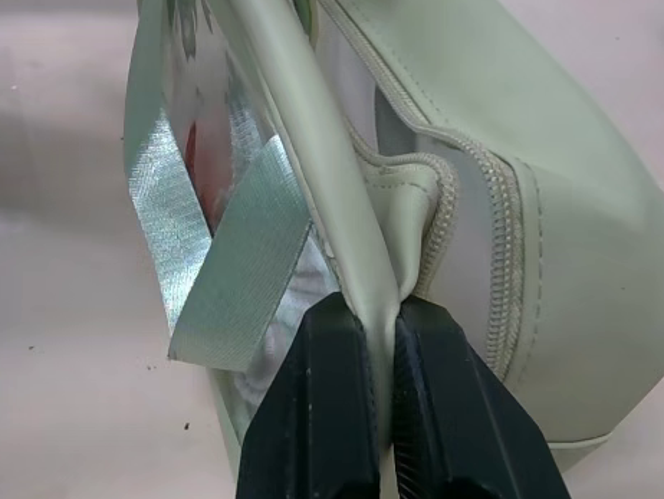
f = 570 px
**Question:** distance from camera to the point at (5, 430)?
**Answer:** 20.6 centimetres

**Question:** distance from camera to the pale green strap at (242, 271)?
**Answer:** 12.3 centimetres

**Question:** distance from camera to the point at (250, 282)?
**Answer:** 12.3 centimetres

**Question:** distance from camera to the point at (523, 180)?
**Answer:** 9.6 centimetres

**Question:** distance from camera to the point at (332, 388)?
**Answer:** 6.8 centimetres

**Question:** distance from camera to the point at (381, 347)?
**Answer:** 8.1 centimetres

